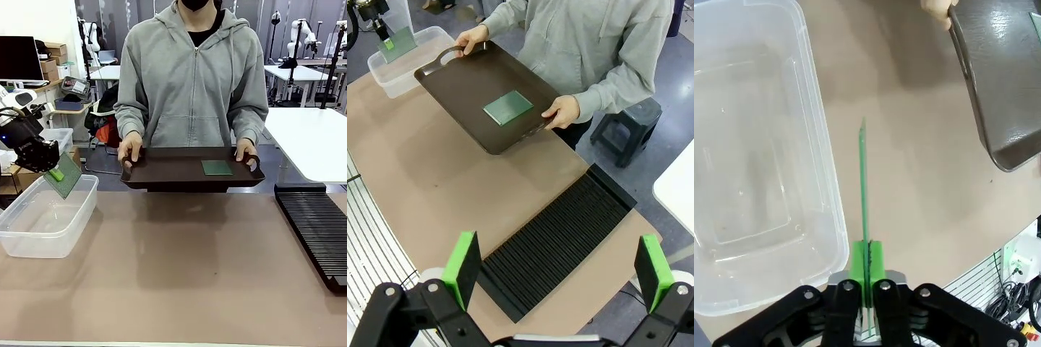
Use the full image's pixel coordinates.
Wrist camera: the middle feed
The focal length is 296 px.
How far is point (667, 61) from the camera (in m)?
2.710
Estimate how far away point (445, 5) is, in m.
2.625
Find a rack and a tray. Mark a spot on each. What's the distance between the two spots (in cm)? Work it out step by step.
Rack: at (558, 244), depth ≈ 77.2 cm
Tray: at (467, 76), depth ≈ 83.2 cm
Offset across the image ≈ 54.2 cm
Depth offset = 83.2 − 77.2 = 6.0 cm
Distance = √(offset across the image² + depth offset²) = √(54.2² + 6.0²) = 54.5 cm
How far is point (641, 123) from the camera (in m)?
1.640
